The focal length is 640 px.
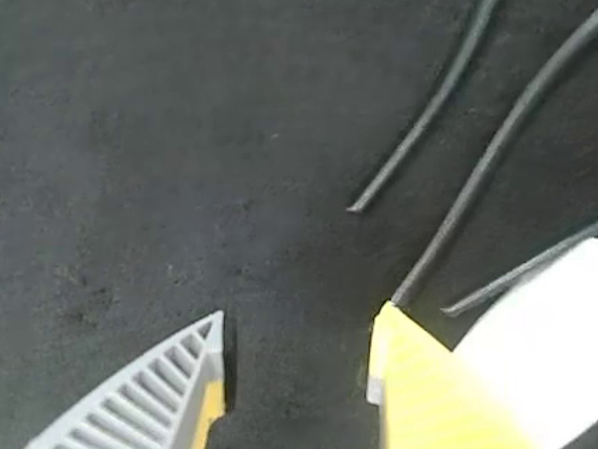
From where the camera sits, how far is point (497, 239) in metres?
0.16

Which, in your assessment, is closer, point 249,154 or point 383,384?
point 383,384

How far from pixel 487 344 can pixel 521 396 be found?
15 millimetres

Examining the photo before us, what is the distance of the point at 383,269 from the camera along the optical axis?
159 millimetres

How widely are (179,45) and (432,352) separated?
0.09 meters

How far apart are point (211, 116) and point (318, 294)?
5.1cm

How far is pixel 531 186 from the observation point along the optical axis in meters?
0.16

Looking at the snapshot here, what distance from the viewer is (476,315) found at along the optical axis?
0.531 feet

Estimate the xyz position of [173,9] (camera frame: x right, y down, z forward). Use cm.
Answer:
(-2.9, -5.0, 14.9)

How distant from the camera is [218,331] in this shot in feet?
0.40

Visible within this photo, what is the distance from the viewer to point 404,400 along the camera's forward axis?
10.1 cm

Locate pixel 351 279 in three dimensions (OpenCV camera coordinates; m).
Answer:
(0.013, 0.014, 0.159)

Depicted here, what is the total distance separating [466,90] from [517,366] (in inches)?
2.63

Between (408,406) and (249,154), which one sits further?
(249,154)

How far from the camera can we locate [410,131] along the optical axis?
0.507ft

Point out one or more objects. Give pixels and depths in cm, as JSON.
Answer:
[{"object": "white block", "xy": [574, 341], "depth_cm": 15.7}]

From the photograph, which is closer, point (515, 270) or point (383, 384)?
point (383, 384)

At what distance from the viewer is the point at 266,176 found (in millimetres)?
155
